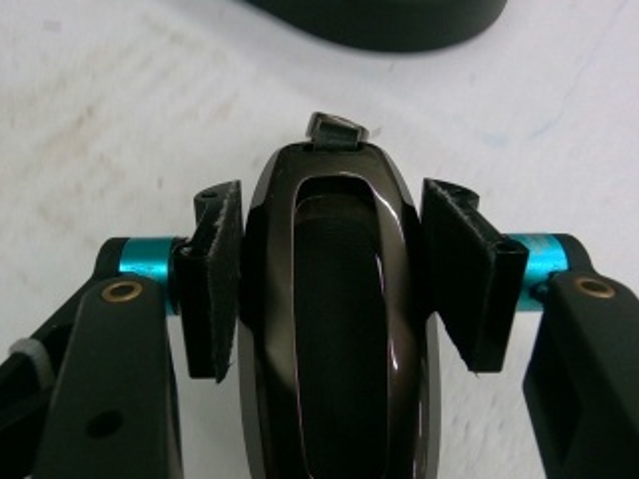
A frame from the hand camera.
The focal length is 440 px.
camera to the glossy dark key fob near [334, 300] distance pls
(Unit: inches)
3.7
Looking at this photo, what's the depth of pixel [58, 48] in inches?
7.4
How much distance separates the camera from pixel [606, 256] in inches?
6.8
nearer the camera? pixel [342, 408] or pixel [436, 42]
pixel [342, 408]
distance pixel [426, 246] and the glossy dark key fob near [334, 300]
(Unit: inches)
1.1
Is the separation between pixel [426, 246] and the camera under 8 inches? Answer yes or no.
yes
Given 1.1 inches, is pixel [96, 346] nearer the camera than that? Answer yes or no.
no
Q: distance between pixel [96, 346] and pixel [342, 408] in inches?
2.0
